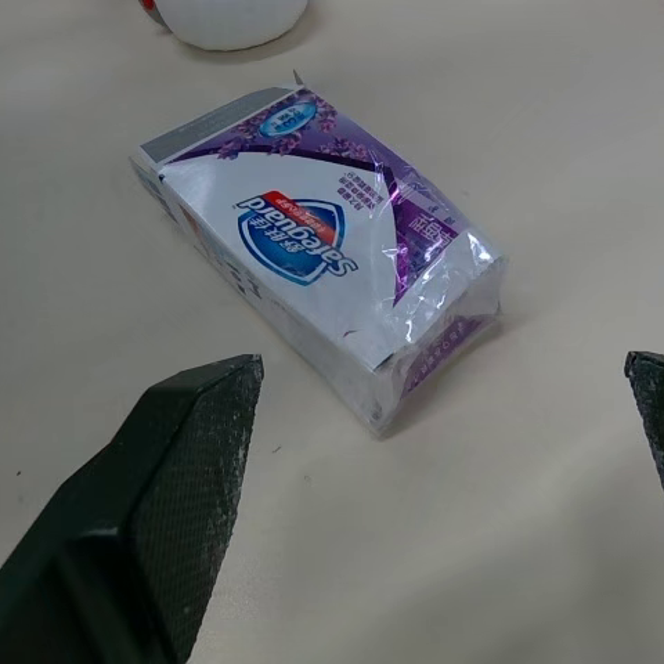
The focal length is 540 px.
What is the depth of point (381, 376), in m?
0.13
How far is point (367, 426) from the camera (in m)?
0.15
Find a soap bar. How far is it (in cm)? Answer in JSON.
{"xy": [367, 269], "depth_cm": 14.3}
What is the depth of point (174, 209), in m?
0.17
